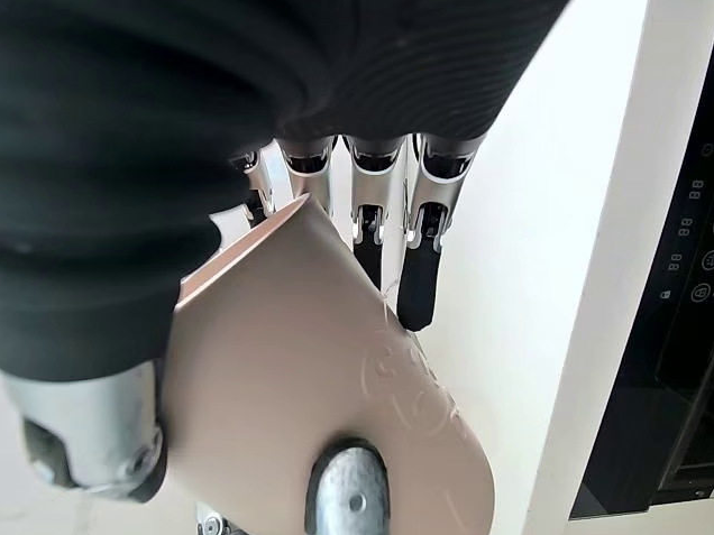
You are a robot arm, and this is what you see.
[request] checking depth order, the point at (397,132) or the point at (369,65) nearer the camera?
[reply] the point at (369,65)
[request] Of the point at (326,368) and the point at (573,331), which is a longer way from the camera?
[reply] the point at (573,331)
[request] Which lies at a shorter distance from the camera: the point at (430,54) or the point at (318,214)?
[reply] the point at (430,54)
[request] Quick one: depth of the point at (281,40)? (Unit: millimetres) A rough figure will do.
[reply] 49 millimeters
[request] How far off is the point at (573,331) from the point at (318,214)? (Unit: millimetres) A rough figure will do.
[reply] 239 millimeters
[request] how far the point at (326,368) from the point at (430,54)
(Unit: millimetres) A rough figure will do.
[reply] 86 millimeters
